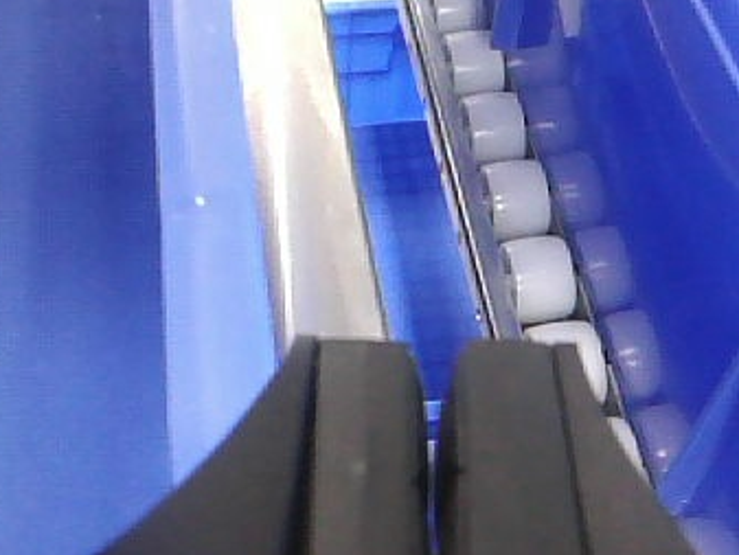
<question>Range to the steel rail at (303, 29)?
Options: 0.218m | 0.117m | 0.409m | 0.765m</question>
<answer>0.409m</answer>
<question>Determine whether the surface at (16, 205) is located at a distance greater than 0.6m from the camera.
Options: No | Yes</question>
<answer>No</answer>
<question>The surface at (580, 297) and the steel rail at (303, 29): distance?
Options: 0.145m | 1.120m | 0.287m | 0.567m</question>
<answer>0.145m</answer>
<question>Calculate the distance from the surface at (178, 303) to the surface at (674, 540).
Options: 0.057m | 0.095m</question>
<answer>0.095m</answer>
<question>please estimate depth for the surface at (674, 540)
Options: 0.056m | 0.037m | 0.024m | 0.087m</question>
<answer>0.087m</answer>
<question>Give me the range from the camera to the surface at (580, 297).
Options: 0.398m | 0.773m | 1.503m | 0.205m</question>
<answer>0.398m</answer>
